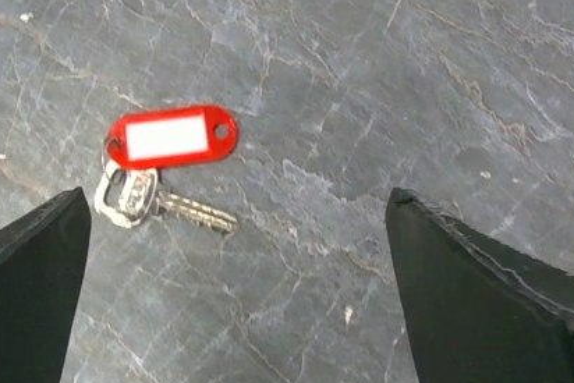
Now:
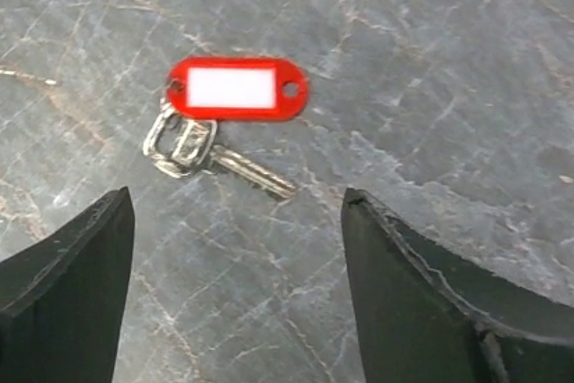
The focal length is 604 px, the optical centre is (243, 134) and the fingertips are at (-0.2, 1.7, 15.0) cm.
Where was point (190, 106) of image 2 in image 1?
[131, 159]
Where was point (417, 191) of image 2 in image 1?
[350, 206]
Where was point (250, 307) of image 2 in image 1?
[211, 337]
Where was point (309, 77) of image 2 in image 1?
[238, 117]
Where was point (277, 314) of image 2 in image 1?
[238, 340]
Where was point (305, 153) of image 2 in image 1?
[243, 187]
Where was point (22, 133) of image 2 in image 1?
out of view
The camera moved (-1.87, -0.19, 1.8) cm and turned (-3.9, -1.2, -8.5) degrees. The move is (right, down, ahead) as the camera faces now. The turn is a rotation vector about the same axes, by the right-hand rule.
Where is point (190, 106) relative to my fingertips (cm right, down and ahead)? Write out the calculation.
In image 1: (131, 159)
Lens distortion: small
Without the rotation = (131, 159) rotated by (3.9, 1.2, 8.5) degrees = (145, 102)
Parallax in x = 145 - 190 = -45 px
Pixels from centre = 145 - 243 = -98 px
Depth = (focal length × move right - pixels from centre × move ahead) / parallax = (604 × (-1.87) - (-98) × 1.8) / (-45) = (-1129.48 - (-176.4)) / (-45) = -953.08 / (-45) = 21.2 cm
Right of the camera = (x - centre x) × depth / focal length = (190 - 243) × 21.2 / 604 = -1.9 cm
Down from the camera = (y - centre y) × depth / focal length = (106 - 134) × 21.2 / 604 = -1.0 cm
Offset = (right, down, depth) - fingertips = (-1.9, -1.0, 21.2) - (-0.2, 1.7, 15.0) = (-1.7, -2.7, 6.2) cm
Between the fingers? no
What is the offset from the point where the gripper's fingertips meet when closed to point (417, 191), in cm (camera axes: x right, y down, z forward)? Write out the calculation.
In image 1: (350, 206)
Lens distortion: small
Without the rotation = (350, 206) rotated by (3.9, 1.2, 8.5) degrees = (354, 181)
Parallax in x = 354 - 417 = -63 px
Pixels from centre = 354 - 243 = 111 px
Depth = (focal length × move right - pixels from centre × move ahead) / parallax = (604 × (-1.87) - 111 × 1.8) / (-63) = (-1129.48 - 199.8) / (-63) = -1329.28 / (-63) = 21.1 cm
Right of the camera = (x - centre x) × depth / focal length = (417 - 243) × 21.1 / 604 = 6.1 cm
Down from the camera = (y - centre y) × depth / focal length = (191 - 134) × 21.1 / 604 = 2.0 cm
Offset = (right, down, depth) - fingertips = (6.1, 2.0, 21.1) - (-0.2, 1.7, 15.0) = (6.3, 0.3, 6.1) cm
Between the fingers? no
